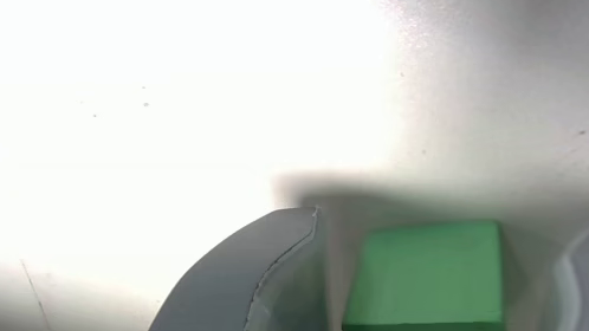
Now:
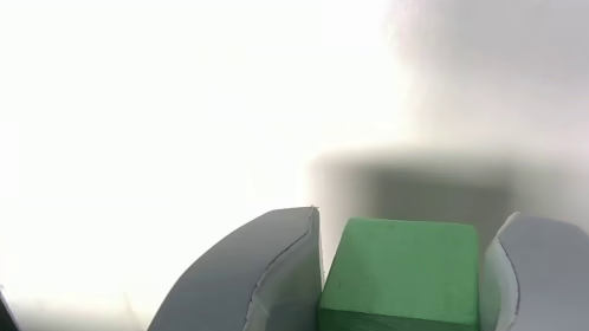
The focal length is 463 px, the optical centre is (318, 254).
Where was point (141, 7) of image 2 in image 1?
[64, 32]
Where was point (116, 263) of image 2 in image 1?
[34, 286]
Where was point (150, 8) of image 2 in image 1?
[76, 37]
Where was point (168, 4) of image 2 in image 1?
[100, 37]
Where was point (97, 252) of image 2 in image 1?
[13, 271]
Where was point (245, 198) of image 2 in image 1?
[185, 261]
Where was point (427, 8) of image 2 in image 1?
[432, 123]
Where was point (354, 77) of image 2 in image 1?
[328, 174]
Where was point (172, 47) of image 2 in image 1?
[103, 88]
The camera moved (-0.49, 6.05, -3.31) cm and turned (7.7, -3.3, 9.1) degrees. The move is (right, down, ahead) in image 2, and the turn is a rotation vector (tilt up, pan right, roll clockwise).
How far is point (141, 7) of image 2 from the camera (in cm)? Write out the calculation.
Same point in image 1: (64, 32)
Lens distortion: small
Corrected for the turn = (64, 32) rotated by (-7.7, 3.3, -9.1) degrees = (84, 146)
Disparity in y = 146 - 7 = 139 px
Pixels from centre = 146 - 254 = -108 px
Depth = (focal length * move down - pixels from centre * move ahead) / disparity = (463 * 6.05 - (-108) * (-3.31)) / 139 = (2801.15 - 357.48) / 139 = 2443.67 / 139 = 17.6 cm
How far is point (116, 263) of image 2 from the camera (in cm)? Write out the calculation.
Same point in image 1: (34, 286)
Lens distortion: small
Corrected for the turn = (34, 286) rotated by (-7.7, 3.3, -9.1) degrees = (76, 390)
Disparity in y = 390 - 263 = 127 px
Pixels from centre = 390 - 254 = 136 px
Depth = (focal length * move down - pixels from centre * move ahead) / disparity = (463 * 6.05 - 136 * (-3.31)) / 127 = (2801.15 - (-450.16)) / 127 = 3251.31 / 127 = 25.6 cm
